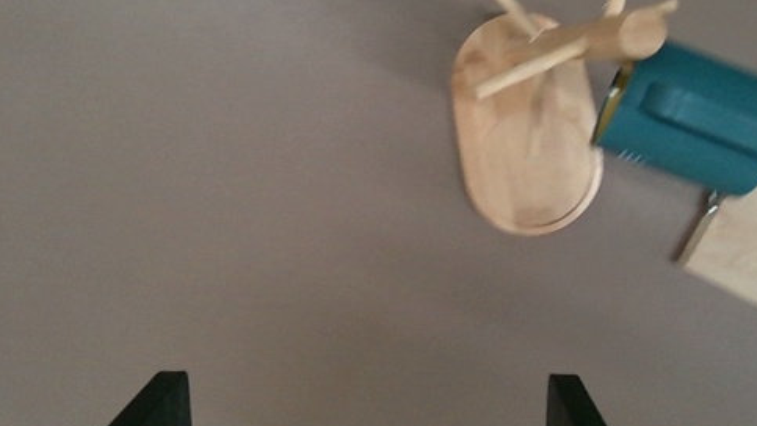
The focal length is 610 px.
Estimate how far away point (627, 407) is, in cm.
66.9
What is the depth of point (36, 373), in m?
0.62
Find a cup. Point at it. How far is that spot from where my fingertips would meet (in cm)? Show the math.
Where the fingertips would meet: pixel (368, 410), depth ~ 16.4 cm
Cup: pixel (688, 115), depth ~ 35.1 cm
Ahead = object depth - fingertip depth = 35.1 - 16.4 = 18.7 cm
Right of the fingertips ~ 17.4 cm
Down from the fingertips ~ -10.0 cm
Total distance = sqrt(ahead**2 + right**2 + down**2) = sqrt(18.7**2 + 17.4**2 + (-10.0)**2) = 27.4 cm
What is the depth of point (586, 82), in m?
0.59
